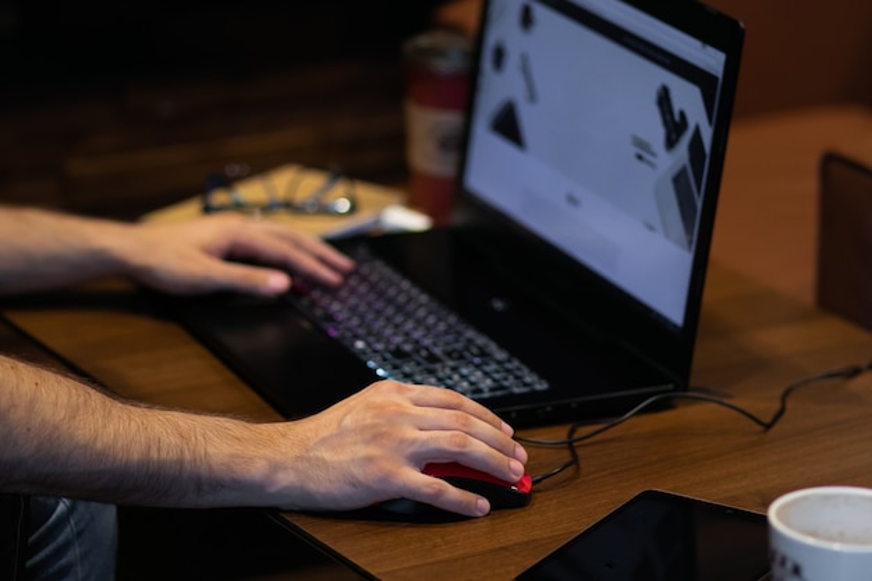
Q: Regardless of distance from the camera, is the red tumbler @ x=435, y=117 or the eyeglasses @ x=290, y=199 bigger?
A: the red tumbler
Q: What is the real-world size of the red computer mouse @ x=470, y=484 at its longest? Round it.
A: 0.1 metres
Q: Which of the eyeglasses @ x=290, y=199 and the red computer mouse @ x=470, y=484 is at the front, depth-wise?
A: the red computer mouse
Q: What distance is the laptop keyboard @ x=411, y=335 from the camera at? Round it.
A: 1.9 metres
